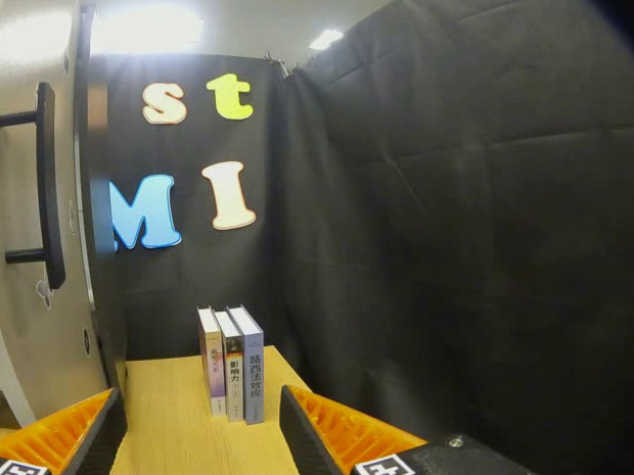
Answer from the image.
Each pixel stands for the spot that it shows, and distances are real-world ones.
**What distance separates point (118, 251) from point (176, 424)? A rough figure will do. Use a full sentence.**
A straight line from point (118, 251) to point (176, 424) would be 25cm long.

**Please tell me the depth of point (149, 426) as seen from the camera. A rough figure will do. Use a full sentence.**
From the viewpoint of this photo, point (149, 426) is 18cm away.

**I need to know which is nearer the camera, point (218, 351) or point (177, 97). Use a full sentence.**
Of point (218, 351) and point (177, 97), the one in front from the camera's view is point (218, 351).

**Tell me how far into the scene point (118, 251) sits, measured from the camera. A rough figure will do. Use a full sentence.**
In this image, the depth of point (118, 251) is roughly 34cm.

**closer to camera: point (176, 424) or point (218, 157)? Use a full sentence.**
Comparing how far point (176, 424) and point (218, 157) are from the camera, the nearer is point (176, 424).

**How far back from the lens is point (314, 246)? A rough figure will do. Use a full sentence.**
The camera is separated from point (314, 246) by 40cm.

**What distance separates point (314, 246) from point (218, 157)? A rough figure will do. Use a full sentence.**
Measured in 3D, the distance from point (314, 246) to point (218, 157) is 18cm.

